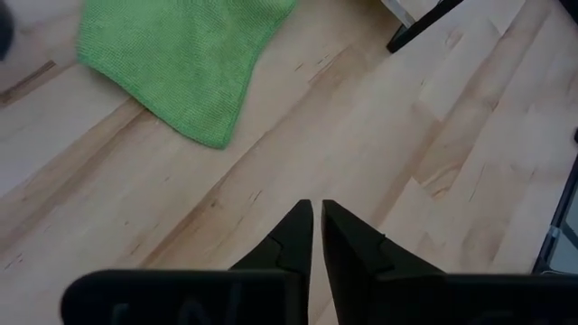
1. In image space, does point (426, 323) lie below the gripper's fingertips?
yes
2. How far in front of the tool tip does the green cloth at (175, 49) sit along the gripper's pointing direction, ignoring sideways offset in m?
0.155
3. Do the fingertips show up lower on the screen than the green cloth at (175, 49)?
yes
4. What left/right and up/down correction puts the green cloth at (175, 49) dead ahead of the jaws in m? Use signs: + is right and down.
(-0.104, -0.063)
